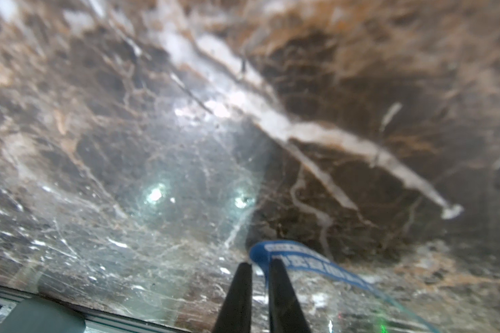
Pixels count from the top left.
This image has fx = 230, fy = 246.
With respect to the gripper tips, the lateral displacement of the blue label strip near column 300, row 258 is 0.015 m to the right.
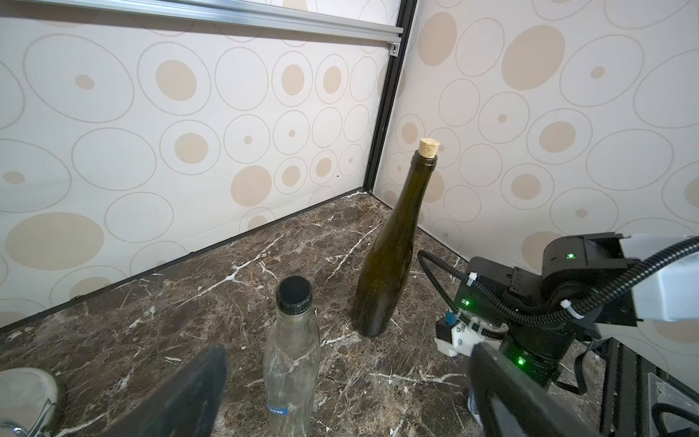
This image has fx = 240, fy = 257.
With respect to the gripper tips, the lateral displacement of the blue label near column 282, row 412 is 0.071 m to the left.
